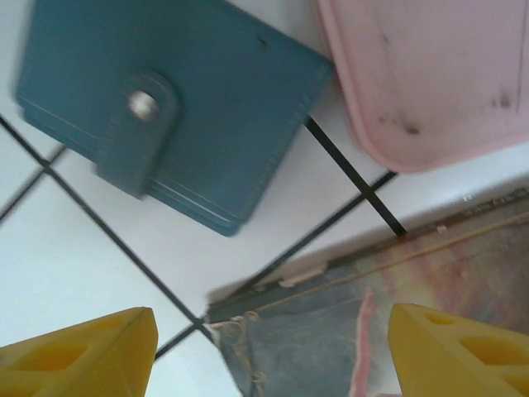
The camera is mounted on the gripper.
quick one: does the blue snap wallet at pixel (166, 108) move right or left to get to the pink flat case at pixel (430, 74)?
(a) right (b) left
a

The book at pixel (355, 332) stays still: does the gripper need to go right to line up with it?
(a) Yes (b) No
a

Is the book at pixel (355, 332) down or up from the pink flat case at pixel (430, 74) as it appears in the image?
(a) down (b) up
a

